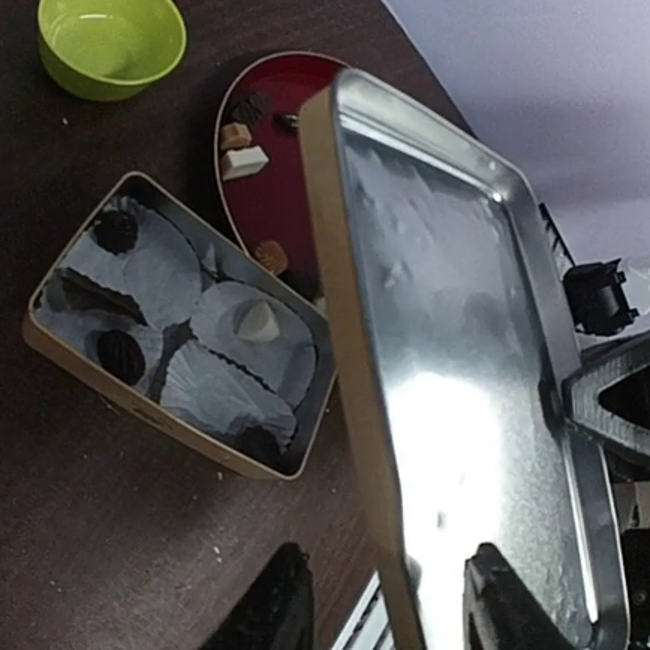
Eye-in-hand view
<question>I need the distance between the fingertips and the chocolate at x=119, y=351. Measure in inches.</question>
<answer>about 9.5 inches</answer>
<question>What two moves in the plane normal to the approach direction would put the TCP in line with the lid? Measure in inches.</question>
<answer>0.8 inches to the right; 0.6 inches up</answer>
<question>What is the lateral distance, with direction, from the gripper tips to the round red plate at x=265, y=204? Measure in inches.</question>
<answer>3.9 inches to the left</answer>
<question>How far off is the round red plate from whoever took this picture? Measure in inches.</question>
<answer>about 15.6 inches</answer>
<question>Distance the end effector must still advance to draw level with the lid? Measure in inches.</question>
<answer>about 2.7 inches</answer>
